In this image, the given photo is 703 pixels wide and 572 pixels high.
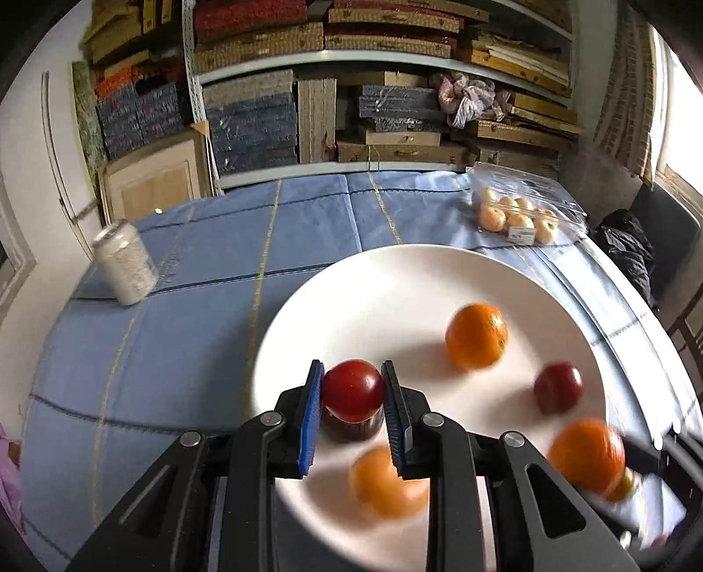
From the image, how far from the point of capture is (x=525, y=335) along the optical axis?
0.204 m

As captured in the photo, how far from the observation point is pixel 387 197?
38.7 cm

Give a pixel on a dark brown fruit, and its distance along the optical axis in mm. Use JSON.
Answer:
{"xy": [352, 429], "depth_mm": 139}

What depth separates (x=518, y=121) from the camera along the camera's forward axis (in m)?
0.879

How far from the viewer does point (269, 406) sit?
143 millimetres

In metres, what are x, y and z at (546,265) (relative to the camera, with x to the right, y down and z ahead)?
(0.251, -0.044, 0.284)

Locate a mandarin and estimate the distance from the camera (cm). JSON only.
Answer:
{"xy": [477, 335], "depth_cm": 16.1}

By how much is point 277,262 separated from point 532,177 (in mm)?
395

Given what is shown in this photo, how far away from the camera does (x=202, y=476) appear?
0.197 feet

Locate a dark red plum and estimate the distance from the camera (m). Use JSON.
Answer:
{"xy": [558, 387], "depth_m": 0.135}

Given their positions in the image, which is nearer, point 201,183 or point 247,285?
point 247,285

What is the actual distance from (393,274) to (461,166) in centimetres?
120.5

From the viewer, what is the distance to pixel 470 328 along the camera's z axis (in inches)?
6.48

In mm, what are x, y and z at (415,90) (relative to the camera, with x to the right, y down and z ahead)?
(272, -905, 895)

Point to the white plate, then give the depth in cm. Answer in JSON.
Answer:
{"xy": [396, 282], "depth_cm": 23.7}

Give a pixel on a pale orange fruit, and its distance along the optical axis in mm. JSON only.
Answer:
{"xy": [387, 480], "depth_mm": 103}

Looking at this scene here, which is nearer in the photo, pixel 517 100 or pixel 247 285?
pixel 247 285

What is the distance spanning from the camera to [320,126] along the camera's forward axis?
3.277ft

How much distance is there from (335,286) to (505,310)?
0.157m

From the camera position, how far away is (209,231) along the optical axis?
1.126 ft

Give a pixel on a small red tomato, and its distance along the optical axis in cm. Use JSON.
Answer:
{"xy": [354, 390], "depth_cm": 10.6}

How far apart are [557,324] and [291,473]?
0.235 metres

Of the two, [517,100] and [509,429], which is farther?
[517,100]
